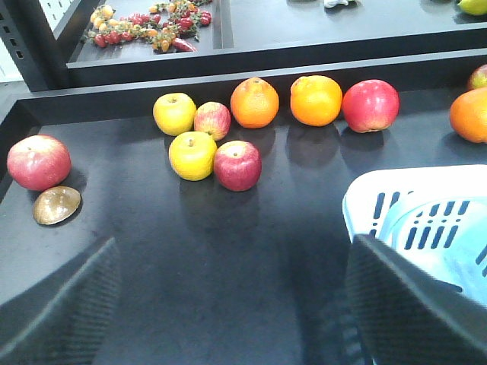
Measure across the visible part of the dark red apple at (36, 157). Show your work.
Real span ≈ 8.8 cm
Endpoints: (26, 137), (51, 186)
Span in the image = √((51 − 26)² + (186 − 137)²) = 55 px
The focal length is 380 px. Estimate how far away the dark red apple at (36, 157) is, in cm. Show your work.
Distance = focal length × real span / span in the image = 380 × 8.8 / 55 = 60.8 cm
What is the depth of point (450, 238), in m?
0.47
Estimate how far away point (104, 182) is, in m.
0.65
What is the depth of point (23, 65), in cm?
71.9
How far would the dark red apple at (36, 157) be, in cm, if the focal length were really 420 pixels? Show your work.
Distance = focal length × real span / span in the image = 420 × 8.8 / 55 = 67.2 cm
